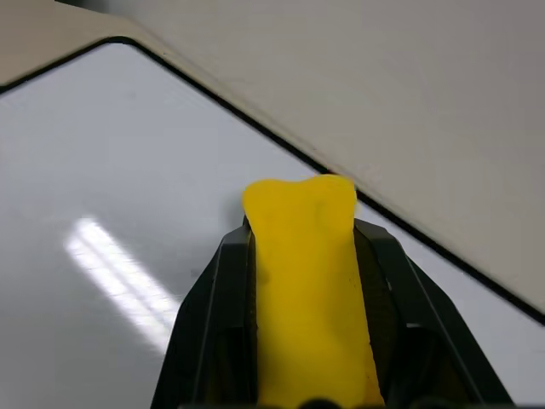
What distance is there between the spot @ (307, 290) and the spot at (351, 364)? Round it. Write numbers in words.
two centimetres
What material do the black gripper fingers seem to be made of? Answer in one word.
Plastic
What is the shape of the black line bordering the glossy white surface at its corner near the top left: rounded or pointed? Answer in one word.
Rounded
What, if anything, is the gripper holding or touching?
It appears to be holding a long yellow object between its two black fingers.
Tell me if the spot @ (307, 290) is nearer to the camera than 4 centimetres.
no
